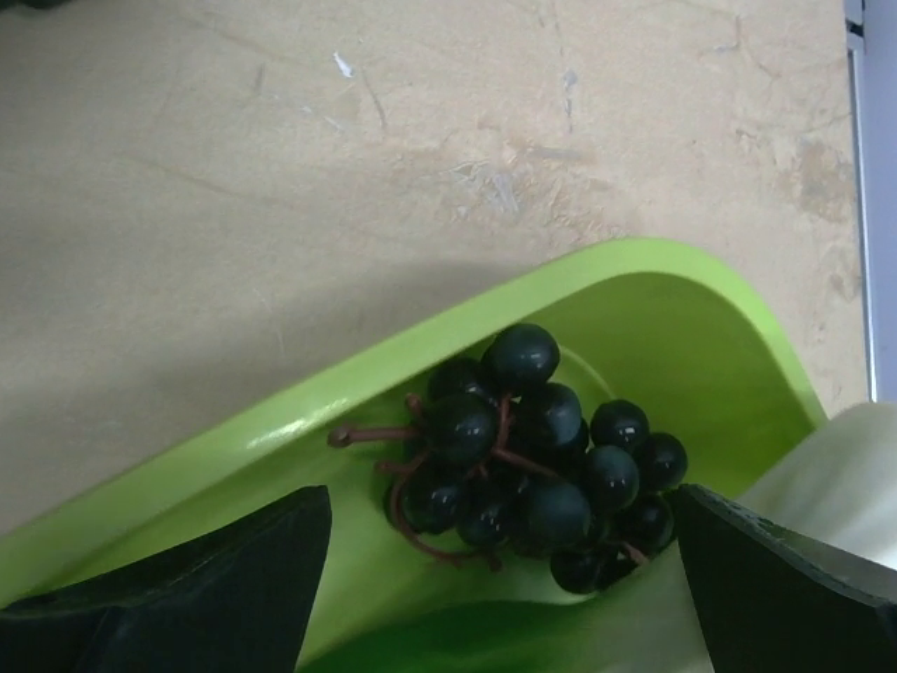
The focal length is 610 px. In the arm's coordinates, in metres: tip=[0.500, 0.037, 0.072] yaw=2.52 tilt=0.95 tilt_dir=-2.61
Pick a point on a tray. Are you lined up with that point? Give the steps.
Tray: pixel (255, 421)
Going straight down, the gripper lands at: (431, 477)
Offset right in the image ≈ -0.057 m
Offset up in the image ≈ 0.018 m
Image right, in the arm's axes = (cos(yaw), sin(yaw)) = (cos(2.52), sin(2.52)) = (-0.813, 0.582)
Image up, in the arm's axes = (-sin(yaw), cos(yaw)) = (-0.582, -0.813)
Move = offset right × image right + offset up × image up = -0.057 × (-0.813, 0.582) + 0.018 × (-0.582, -0.813) = (0.036, -0.048) m
Target = tip + move = (0.500, 0.037) + (0.036, -0.048) = (0.536, -0.011) m
Distance to move = √(0.036² + (-0.048)²) = 0.060 m
Lined up (within 0.02 m)? 0.060 ≥ 0.02, so no
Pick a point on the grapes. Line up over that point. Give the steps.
Grapes: pixel (522, 456)
Going straight down, the gripper lands at: (431, 477)
Offset right in the image ≈ 0.028 m
Offset up in the image ≈ 0.005 m
Image right, in the arm's axes = (cos(yaw), sin(yaw)) = (cos(2.52), sin(2.52)) = (-0.813, 0.582)
Image up, in the arm's axes = (-sin(yaw), cos(yaw)) = (-0.582, -0.813)
Move = offset right × image right + offset up × image up = 0.028 × (-0.813, 0.582) + 0.005 × (-0.582, -0.813) = (-0.026, 0.012) m
Target = tip + move = (0.500, 0.037) + (-0.026, 0.012) = (0.474, 0.049) m
Distance to move = √((-0.026)² + 0.012²) = 0.029 m
Lined up already (within 0.02 m)? 0.029 ≥ 0.02, so no
